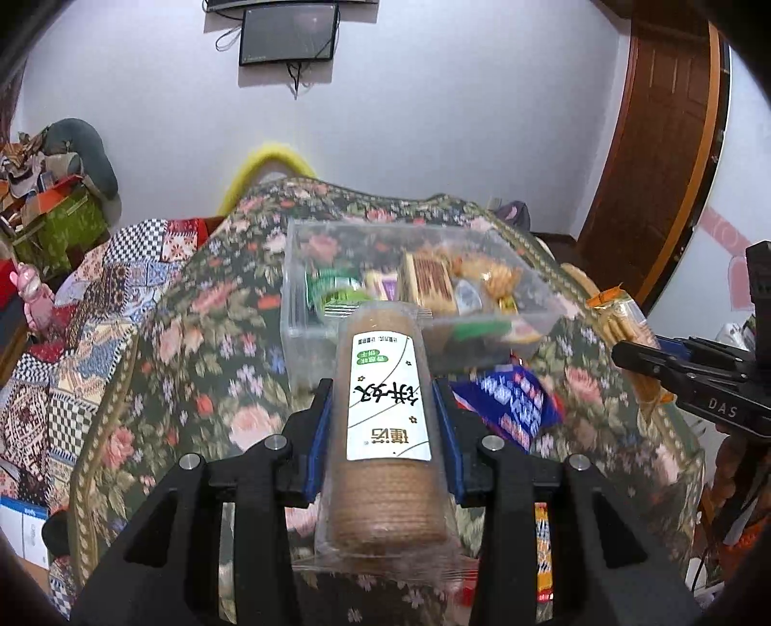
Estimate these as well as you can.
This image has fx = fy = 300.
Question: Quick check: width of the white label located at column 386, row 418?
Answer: 2.4 cm

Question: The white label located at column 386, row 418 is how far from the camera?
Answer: 8.8 cm

